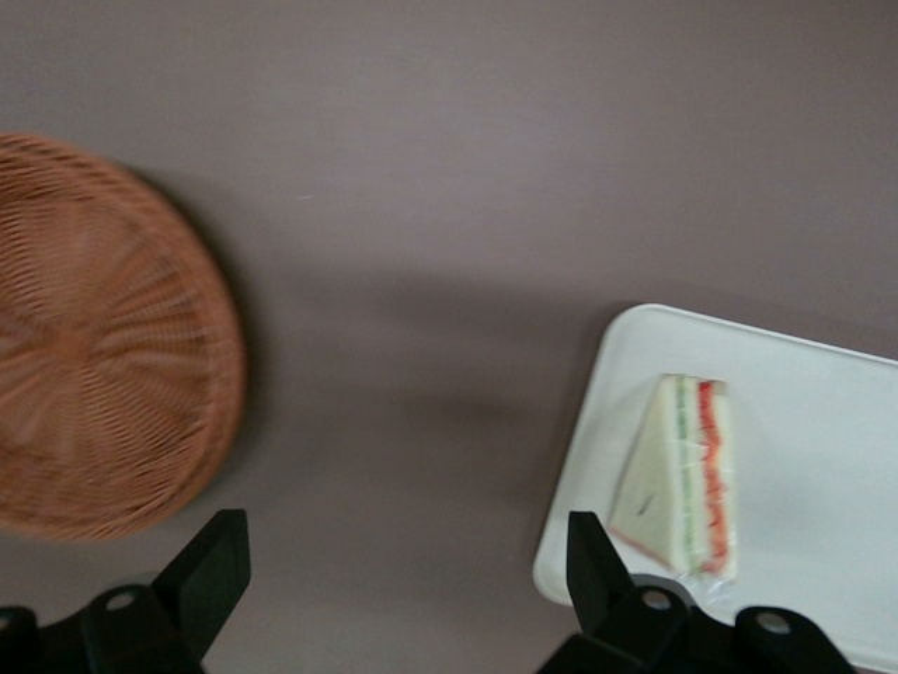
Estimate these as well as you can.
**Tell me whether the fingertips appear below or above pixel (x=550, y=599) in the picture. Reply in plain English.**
The fingertips appear above pixel (x=550, y=599) in the picture.

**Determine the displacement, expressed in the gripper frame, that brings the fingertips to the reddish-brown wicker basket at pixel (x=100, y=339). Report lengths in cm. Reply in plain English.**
25.8 cm to the left, 1.4 cm up and 26.0 cm forward, relative to the hand.

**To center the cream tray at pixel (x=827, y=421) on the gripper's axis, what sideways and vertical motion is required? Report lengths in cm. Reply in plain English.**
The in-plane displacement from the gripper axis to the cream tray at pixel (x=827, y=421) amounts to 30.8 cm to the right and 5.2 cm down.

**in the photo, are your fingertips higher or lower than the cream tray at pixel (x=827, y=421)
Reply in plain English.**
The fingertips are lower in the photo.

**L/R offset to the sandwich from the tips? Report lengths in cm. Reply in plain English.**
16.7 cm to the right to line up with the sandwich.

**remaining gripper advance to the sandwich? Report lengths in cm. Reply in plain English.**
Still 19.4 cm.

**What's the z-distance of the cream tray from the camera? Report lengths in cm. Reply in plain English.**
Its depth is about 42.5 cm.

